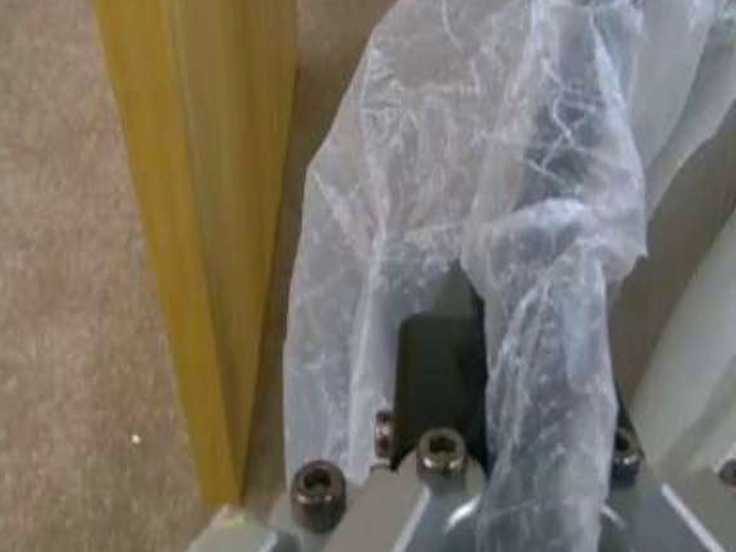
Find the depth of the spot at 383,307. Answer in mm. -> 141 mm
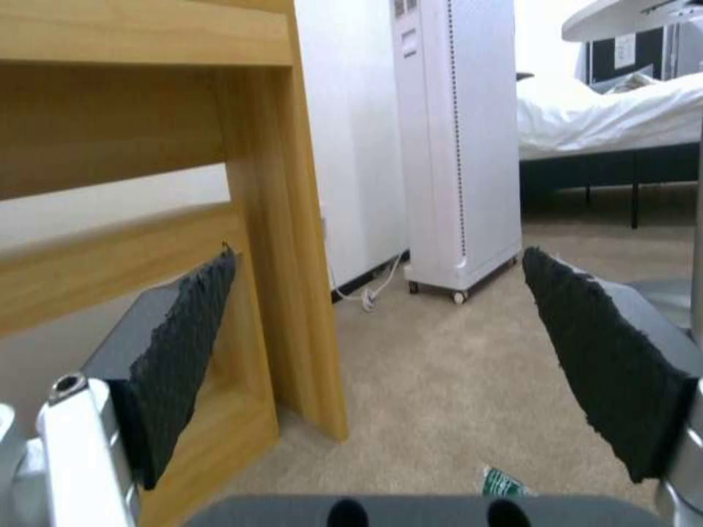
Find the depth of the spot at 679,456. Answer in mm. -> 70 mm
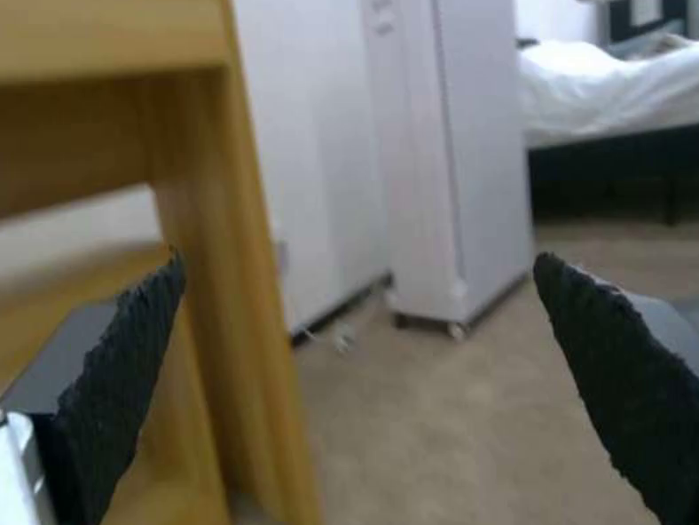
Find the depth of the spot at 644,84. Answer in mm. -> 1859 mm
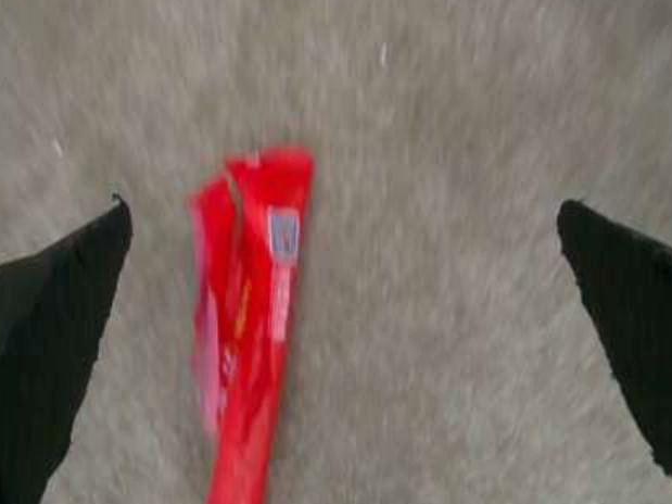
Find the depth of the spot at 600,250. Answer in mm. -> 113 mm
